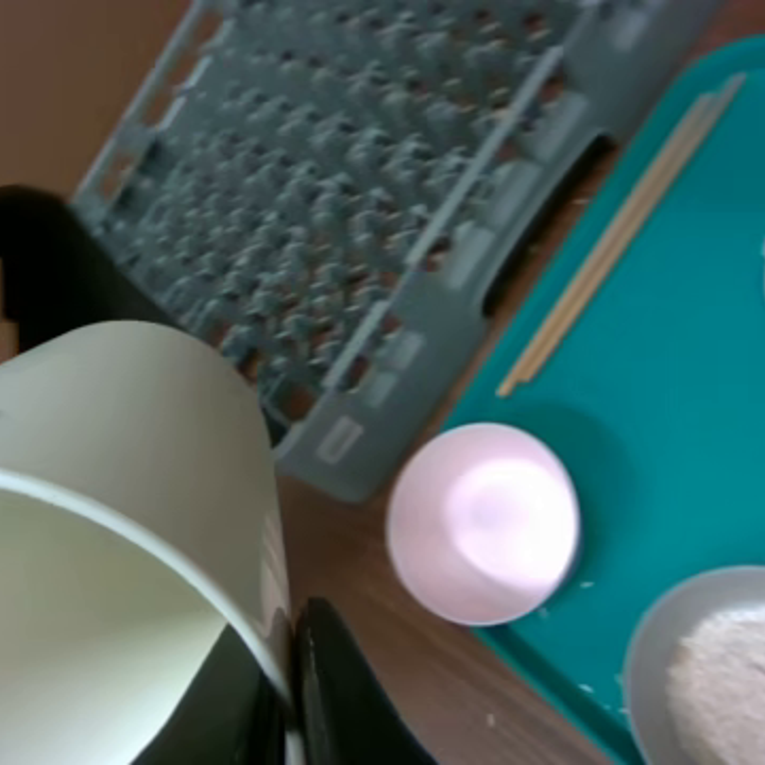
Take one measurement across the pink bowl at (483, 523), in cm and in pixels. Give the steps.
True size ≈ 11.8 cm
Edges: (483, 423), (483, 623)
Size in the image = 623 − 423 = 200 px
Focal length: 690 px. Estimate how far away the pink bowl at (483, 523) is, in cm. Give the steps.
Depth = focal length × true size ÷ size in the image = 690 × 11.8 ÷ 200 = 40.7 cm
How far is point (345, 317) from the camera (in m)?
0.581
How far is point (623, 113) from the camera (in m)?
0.474
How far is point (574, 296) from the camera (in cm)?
46.5
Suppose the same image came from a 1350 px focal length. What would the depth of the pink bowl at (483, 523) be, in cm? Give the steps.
Depth = focal length × true size ÷ size in the image = 1350 × 11.8 ÷ 200 = 79.7 cm
